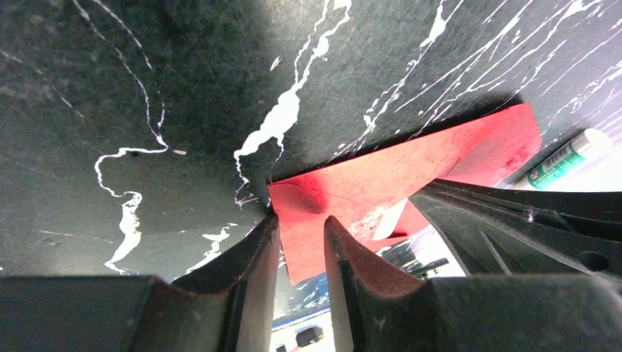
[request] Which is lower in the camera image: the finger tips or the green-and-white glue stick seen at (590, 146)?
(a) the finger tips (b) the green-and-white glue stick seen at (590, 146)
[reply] (a) the finger tips
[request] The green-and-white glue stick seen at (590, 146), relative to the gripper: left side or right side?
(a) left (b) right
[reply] (b) right
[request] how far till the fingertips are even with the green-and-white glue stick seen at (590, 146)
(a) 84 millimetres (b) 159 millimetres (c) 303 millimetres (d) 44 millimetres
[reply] (a) 84 millimetres
